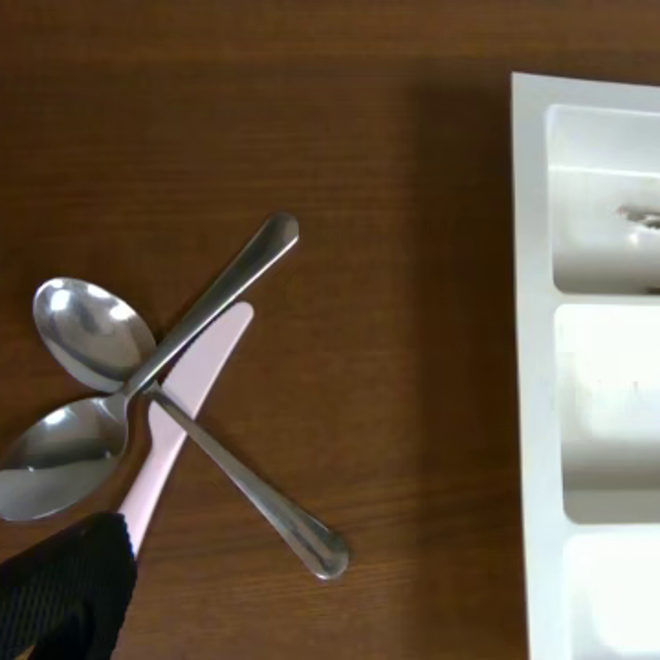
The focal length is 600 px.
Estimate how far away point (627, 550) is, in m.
0.302
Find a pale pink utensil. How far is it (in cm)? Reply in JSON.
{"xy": [193, 374], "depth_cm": 29.1}
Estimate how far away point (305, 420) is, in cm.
29.6
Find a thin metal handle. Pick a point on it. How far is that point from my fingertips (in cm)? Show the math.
Where the fingertips would meet: at (412, 542), depth ≈ 9.5 cm
Thin metal handle: at (275, 237), depth ≈ 31.4 cm
Forward = object depth − fingertip depth = 31.4 − 9.5 = 21.9 cm
Right of the fingertips ≈ -7.4 cm
Down from the fingertips ≈ -8.4 cm
Distance = √(forward² + right² + down²) = √(21.9² + (-7.4)² + (-8.4)²) = 24.6 cm
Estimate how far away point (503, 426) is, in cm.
30.6
